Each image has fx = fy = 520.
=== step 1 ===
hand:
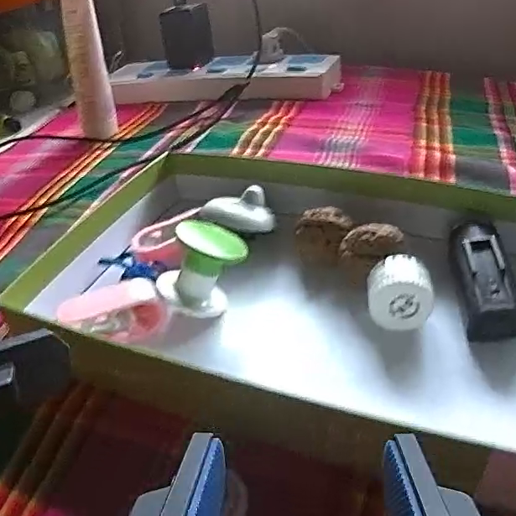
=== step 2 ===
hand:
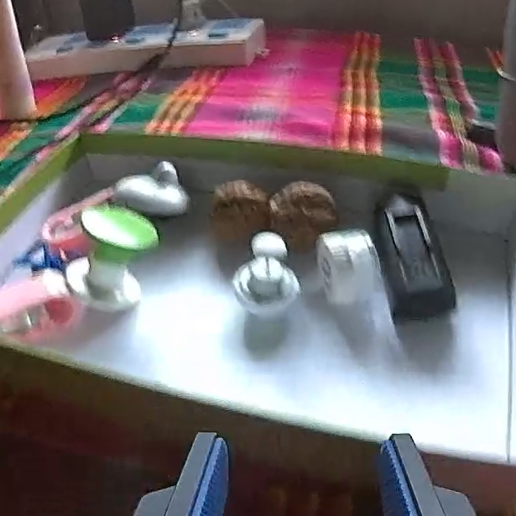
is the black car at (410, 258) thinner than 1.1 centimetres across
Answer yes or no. No
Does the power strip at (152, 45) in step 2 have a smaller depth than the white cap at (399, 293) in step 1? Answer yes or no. No
